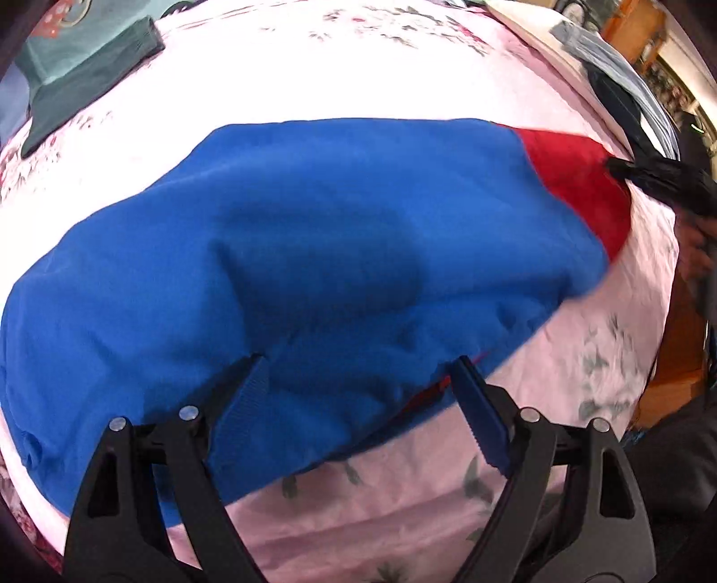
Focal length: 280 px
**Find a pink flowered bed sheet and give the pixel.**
<381, 507>

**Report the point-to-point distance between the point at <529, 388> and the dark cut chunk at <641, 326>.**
This image doesn't seem to have a dark cut chunk in it.

